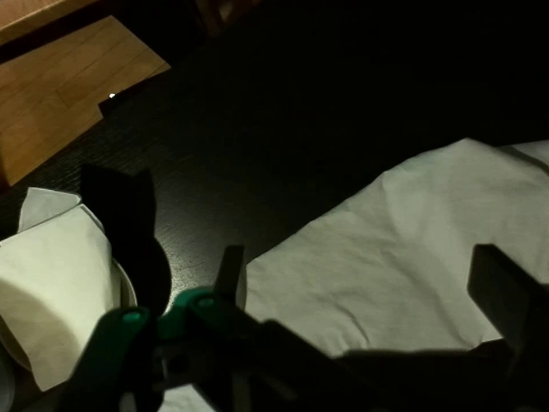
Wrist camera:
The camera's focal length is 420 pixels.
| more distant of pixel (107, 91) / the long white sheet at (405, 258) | Pixel (107, 91) |
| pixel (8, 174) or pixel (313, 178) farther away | Pixel (8, 174) |
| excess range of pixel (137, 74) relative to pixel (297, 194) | 82.8 centimetres |
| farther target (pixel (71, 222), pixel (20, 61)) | Pixel (20, 61) |
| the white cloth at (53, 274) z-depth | 45.3 centimetres |
